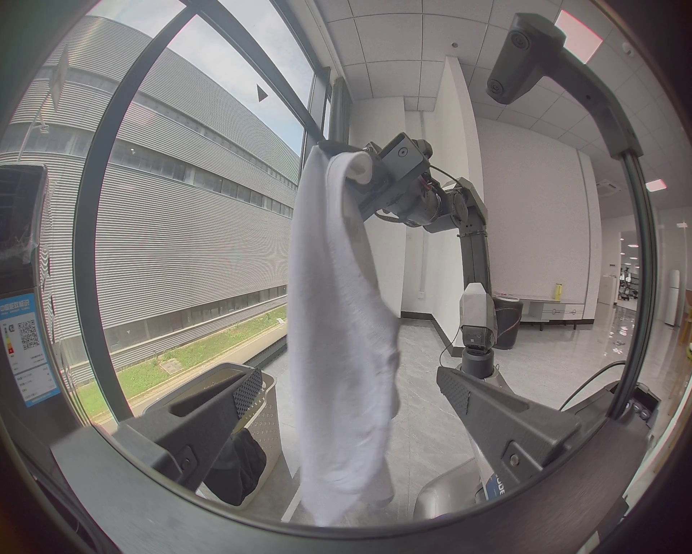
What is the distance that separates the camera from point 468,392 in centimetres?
6.6

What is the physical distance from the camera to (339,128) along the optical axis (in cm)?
159.5

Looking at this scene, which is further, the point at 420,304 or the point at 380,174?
the point at 420,304

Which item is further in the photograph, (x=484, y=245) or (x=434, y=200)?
(x=484, y=245)

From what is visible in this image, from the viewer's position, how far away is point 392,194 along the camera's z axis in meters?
0.18

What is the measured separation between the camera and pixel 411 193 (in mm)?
204

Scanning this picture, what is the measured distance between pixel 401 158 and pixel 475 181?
60.15 inches

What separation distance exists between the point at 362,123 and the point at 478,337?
2.49 meters

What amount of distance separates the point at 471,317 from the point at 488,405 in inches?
15.75

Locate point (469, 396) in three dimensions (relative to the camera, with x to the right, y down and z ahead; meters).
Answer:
(0.055, 0.052, 0.065)

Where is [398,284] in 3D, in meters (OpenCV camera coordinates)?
(0.585, 0.065, 1.977)

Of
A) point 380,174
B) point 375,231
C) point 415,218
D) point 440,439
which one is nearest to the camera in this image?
point 380,174

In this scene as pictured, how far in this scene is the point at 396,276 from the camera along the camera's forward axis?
197.7 cm

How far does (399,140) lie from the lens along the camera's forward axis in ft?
0.53

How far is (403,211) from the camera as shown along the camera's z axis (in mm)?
223

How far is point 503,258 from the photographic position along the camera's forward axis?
69.65 inches

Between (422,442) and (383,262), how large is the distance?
5.392 ft

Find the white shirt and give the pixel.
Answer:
(338, 338)
